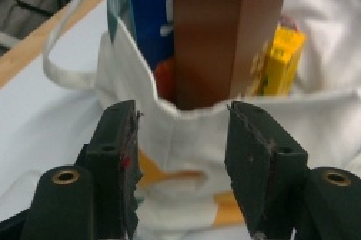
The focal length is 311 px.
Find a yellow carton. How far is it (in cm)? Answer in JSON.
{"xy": [280, 59], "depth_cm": 24.2}
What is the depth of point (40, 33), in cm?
51.2
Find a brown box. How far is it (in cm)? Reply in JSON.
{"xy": [223, 16], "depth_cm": 18.4}
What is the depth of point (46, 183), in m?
0.07
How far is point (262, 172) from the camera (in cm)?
7.8
